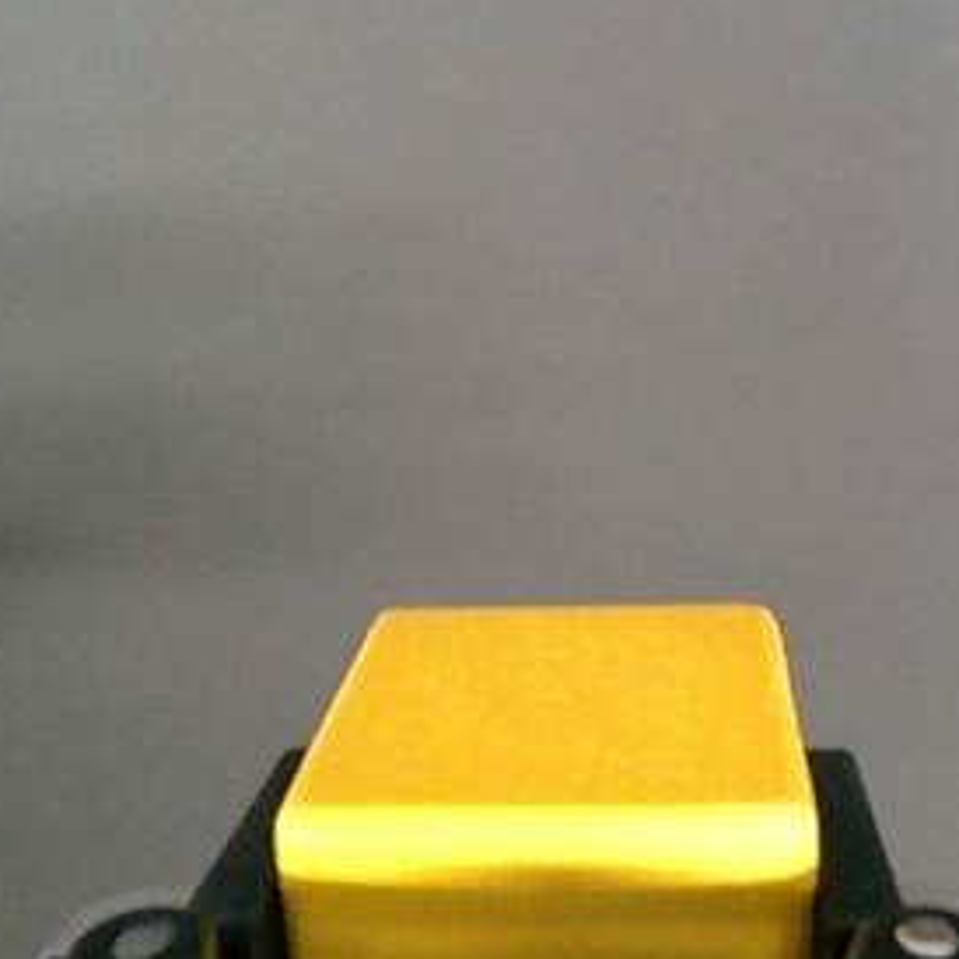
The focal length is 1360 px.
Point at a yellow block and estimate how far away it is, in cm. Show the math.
Location: (544, 859)
Edges: (281, 899), (813, 899)
Apparent size = 813 - 281 = 532 px
Real size ~ 4.7 cm
Distance = focal length * real size / apparent size = 1360 * 4.7 / 532 = 12.0 cm
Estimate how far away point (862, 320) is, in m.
0.47
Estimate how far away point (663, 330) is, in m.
0.47
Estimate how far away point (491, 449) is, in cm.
48.2
